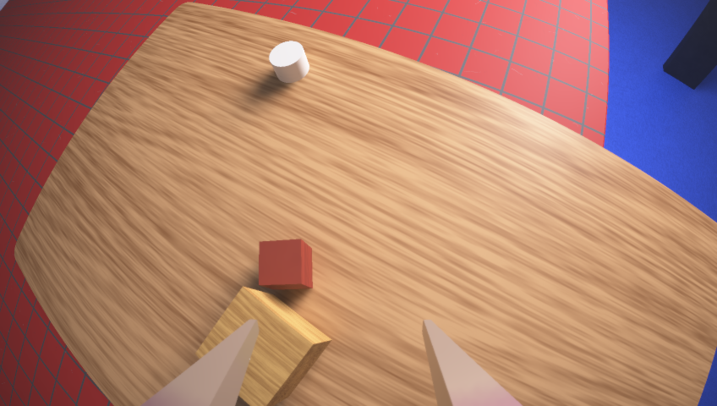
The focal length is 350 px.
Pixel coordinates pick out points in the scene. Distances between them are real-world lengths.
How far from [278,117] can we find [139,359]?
22.6 cm

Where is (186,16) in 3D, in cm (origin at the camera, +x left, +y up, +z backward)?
(20.8, 22.5, -34.9)

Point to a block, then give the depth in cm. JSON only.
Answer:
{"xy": [273, 348], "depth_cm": 16.8}

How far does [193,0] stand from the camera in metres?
0.360

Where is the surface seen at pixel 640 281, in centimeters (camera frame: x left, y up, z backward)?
(-20.8, -5.8, -19.7)

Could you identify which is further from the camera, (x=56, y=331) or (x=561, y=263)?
(x=56, y=331)

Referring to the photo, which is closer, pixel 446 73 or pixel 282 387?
pixel 282 387

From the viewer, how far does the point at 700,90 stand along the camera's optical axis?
101.1cm

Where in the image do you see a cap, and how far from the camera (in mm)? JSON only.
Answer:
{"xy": [289, 62], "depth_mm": 267}

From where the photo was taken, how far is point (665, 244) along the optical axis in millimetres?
201

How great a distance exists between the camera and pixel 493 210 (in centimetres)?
23.0

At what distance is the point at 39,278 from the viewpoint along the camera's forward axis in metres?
0.256

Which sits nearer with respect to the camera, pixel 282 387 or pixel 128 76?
pixel 282 387

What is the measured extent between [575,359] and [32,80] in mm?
784

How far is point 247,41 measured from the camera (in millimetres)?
314

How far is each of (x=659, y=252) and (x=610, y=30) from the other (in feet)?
5.037

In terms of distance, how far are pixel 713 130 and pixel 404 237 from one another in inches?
66.94

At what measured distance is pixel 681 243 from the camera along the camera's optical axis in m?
0.199

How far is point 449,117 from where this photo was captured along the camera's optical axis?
10.14 inches

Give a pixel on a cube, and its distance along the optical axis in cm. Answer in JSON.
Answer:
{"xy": [285, 265], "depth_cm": 20.6}
